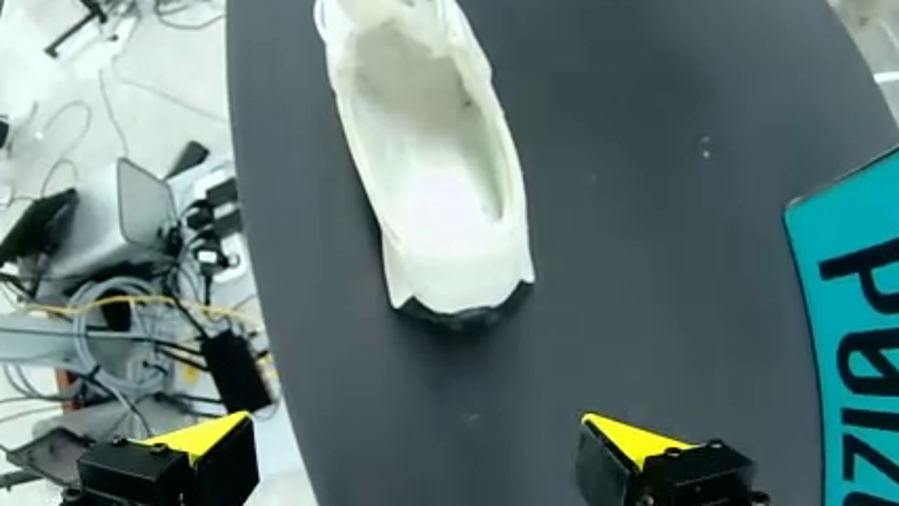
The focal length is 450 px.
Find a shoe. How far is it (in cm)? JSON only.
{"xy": [437, 259], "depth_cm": 18.8}
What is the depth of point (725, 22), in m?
0.305
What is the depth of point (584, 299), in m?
0.279
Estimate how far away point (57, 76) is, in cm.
136.3
